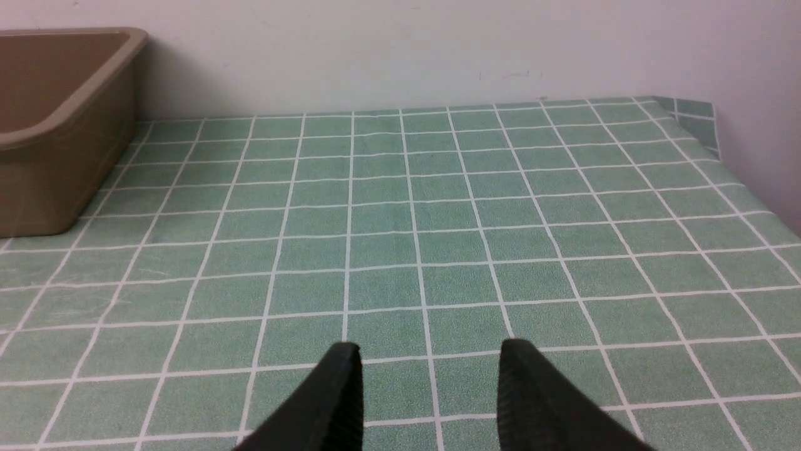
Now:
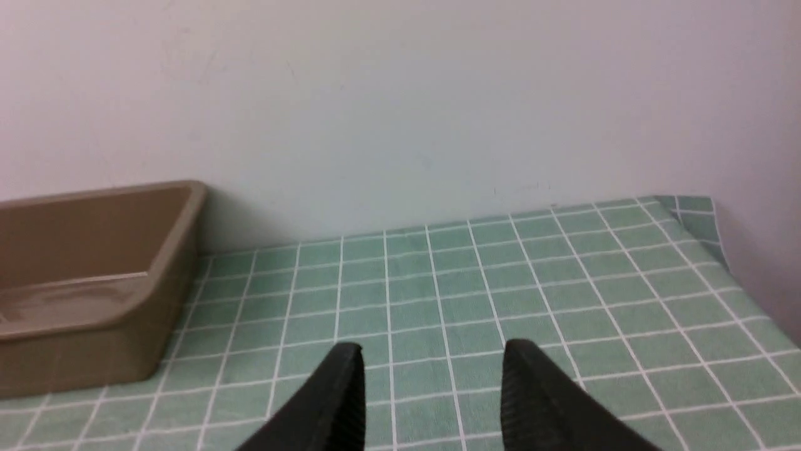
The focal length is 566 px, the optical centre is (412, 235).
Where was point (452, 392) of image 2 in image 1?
[415, 265]
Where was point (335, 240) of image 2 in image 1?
[296, 116]
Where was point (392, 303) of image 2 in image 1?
[355, 178]
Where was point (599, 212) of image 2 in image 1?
[592, 108]
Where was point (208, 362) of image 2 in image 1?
[136, 221]
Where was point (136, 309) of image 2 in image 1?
[41, 132]
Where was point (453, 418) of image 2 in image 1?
[414, 290]
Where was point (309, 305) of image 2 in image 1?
[259, 175]
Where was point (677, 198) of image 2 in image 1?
[676, 100]
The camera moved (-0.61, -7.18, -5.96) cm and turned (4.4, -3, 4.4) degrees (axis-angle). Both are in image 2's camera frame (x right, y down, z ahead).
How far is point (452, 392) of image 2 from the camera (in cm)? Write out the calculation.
Match in image 1: (415, 265)
Lens distortion: small
Without the rotation = (415, 265) rotated by (-4.4, 3, -4.4) degrees = (449, 307)
Shift in y = 307 - 392 = -85 px
Pixels from centre = 307 - 235 = 72 px
Depth = (focal length · move down - pixels from centre · move ahead) / shift = (566 · (-7.18) - 72 · (-5.96)) / (-85) = (-4063.88 - (-429.12)) / (-85) = -3634.76 / (-85) = 42.8 cm
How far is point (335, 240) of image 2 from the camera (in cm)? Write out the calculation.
Match in image 1: (296, 116)
Lens distortion: small
Without the rotation = (296, 116) rotated by (-4.4, 3, -4.4) degrees = (321, 170)
Shift in y = 170 - 240 = -70 px
Pixels from centre = 170 - 235 = -65 px
Depth = (focal length · move down - pixels from centre · move ahead) / shift = (566 · (-7.18) - (-65) · (-5.96)) / (-70) = (-4063.88 - 387.4) / (-70) = -4451.28 / (-70) = 63.6 cm
